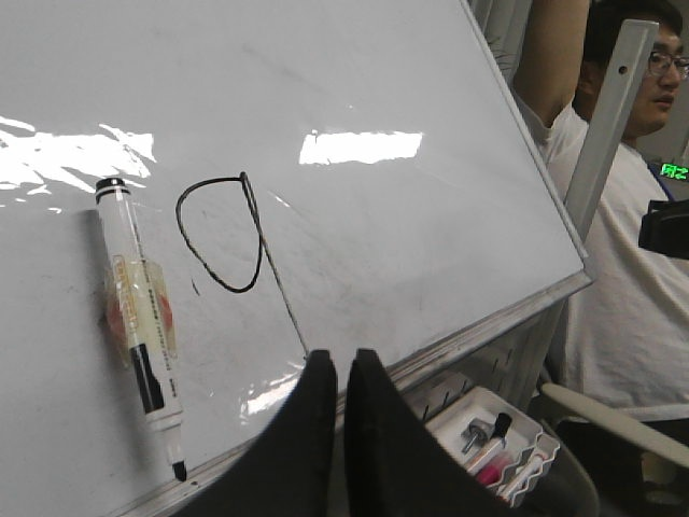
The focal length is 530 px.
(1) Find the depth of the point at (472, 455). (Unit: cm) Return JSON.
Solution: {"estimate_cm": 55.1}
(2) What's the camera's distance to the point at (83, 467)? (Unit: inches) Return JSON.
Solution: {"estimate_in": 8.1}
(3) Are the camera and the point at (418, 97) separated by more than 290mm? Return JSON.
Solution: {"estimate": true}
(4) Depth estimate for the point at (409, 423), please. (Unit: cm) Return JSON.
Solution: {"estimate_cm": 8.3}
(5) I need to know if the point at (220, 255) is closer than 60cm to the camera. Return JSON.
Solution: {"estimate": true}
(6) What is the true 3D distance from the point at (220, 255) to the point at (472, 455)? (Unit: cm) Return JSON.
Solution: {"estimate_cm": 39.4}
